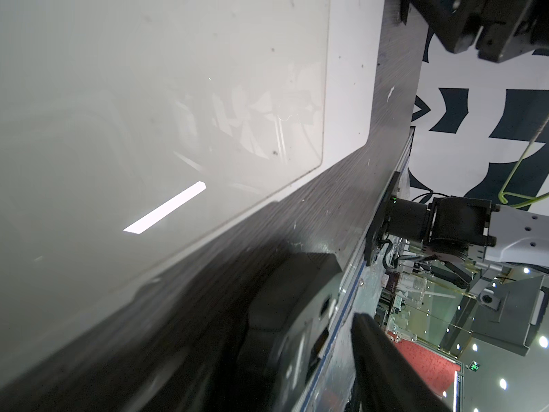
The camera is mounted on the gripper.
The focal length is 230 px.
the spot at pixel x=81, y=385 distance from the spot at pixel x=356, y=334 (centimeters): 8.6
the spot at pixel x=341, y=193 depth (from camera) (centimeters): 19.1
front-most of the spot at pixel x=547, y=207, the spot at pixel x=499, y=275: spot at pixel x=547, y=207
